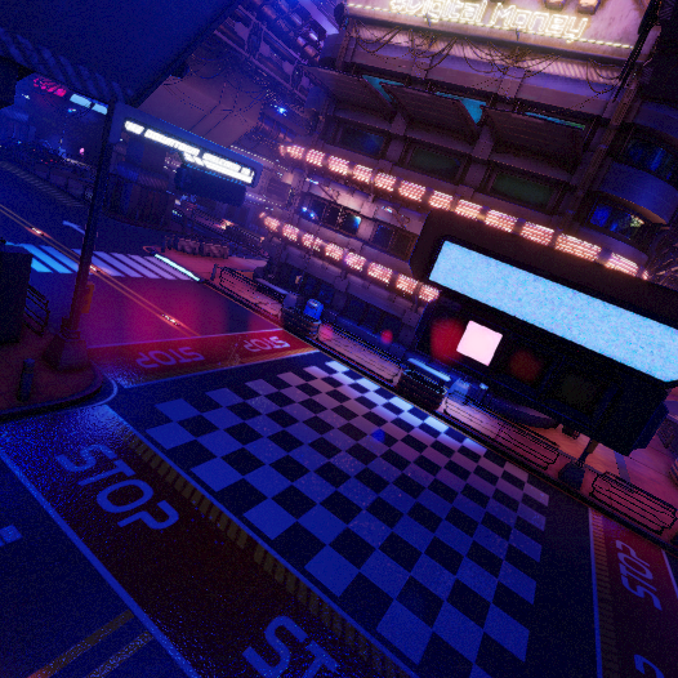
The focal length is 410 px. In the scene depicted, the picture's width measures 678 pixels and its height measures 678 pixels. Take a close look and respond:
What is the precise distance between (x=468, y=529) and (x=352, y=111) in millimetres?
22730

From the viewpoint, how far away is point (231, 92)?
1307 inches

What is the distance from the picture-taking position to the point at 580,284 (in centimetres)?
414

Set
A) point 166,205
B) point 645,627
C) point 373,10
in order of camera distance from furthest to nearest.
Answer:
point 166,205 > point 373,10 > point 645,627

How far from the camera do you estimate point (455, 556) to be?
10.6 meters

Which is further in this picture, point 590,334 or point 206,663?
point 206,663

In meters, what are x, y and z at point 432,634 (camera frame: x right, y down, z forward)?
(1.89, 5.92, 8.23)

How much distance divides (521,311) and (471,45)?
21827 millimetres

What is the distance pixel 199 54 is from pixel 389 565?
34.5 meters

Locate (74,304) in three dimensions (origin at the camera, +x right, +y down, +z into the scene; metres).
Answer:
(-7.27, -0.96, 11.80)

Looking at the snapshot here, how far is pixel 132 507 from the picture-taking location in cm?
874

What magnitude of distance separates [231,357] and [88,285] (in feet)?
20.4

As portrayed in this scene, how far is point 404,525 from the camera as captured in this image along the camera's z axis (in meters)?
11.0

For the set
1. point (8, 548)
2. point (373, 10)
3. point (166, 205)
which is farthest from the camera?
point (166, 205)

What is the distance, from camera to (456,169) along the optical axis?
22018 millimetres

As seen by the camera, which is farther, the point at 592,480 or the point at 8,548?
the point at 592,480

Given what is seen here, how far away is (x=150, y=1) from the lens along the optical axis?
9516mm

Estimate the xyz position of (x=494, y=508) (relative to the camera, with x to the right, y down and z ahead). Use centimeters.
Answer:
(510, 552, 1326)

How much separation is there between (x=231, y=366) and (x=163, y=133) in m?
8.24

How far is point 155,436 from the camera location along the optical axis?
11.0m

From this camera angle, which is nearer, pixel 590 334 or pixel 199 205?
pixel 590 334

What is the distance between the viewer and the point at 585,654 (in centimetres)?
902

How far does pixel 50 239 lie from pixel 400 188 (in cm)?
1902
